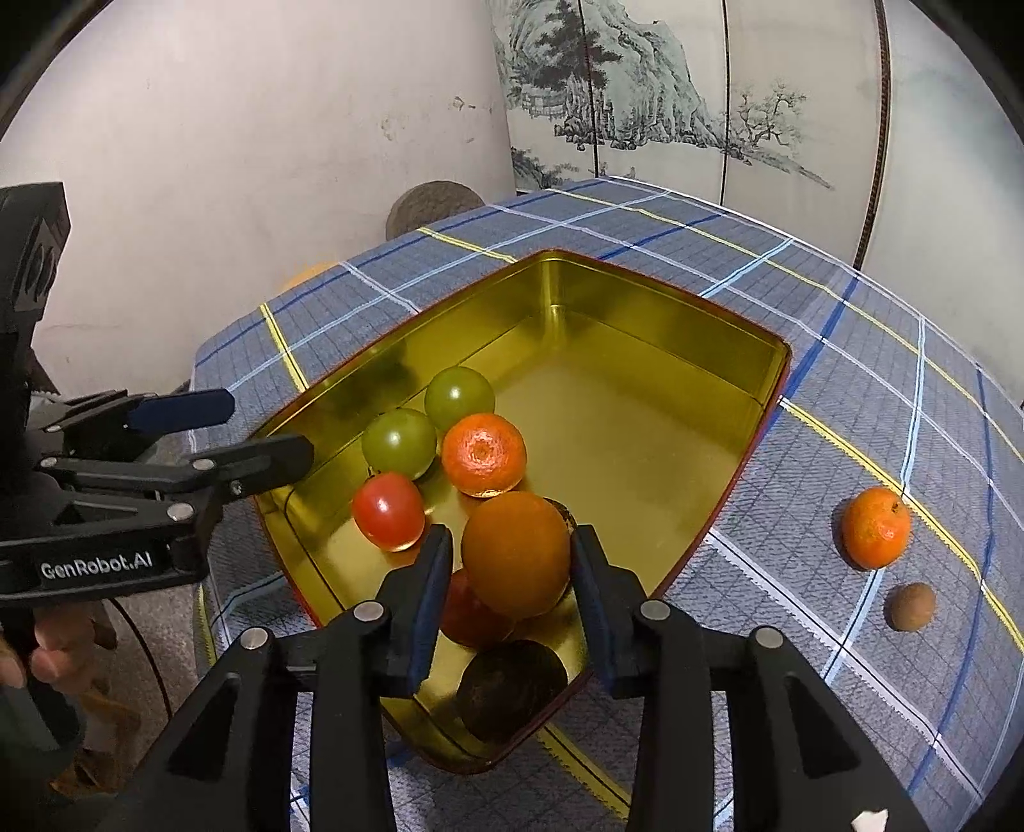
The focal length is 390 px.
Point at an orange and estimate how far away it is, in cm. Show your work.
Pixel: (517, 536)
Opposite edges: (461, 555), (569, 555)
Apparent span = 569 - 461 = 108 px
Real span ≈ 2.9 cm
Depth = focal length · real span / apparent span = 390 · 2.9 / 108 = 10.5 cm
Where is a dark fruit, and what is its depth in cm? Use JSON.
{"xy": [510, 683], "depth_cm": 10.6}
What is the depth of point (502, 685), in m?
0.106
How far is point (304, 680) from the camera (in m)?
0.062
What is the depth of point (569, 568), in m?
0.105
